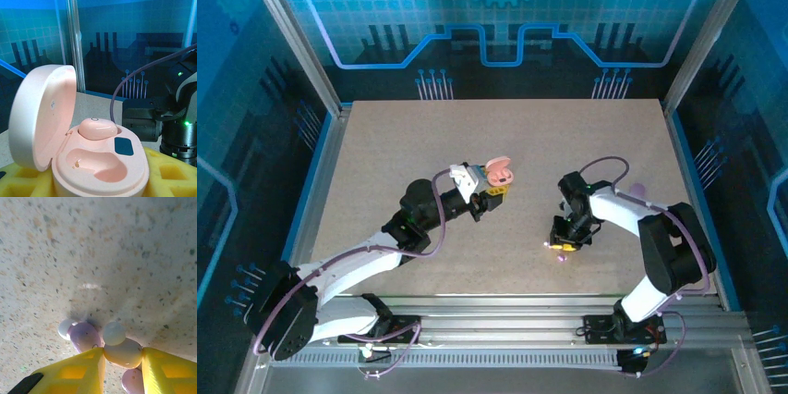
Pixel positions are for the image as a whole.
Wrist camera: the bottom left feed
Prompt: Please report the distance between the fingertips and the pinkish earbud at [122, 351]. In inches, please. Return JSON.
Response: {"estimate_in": 0.4}

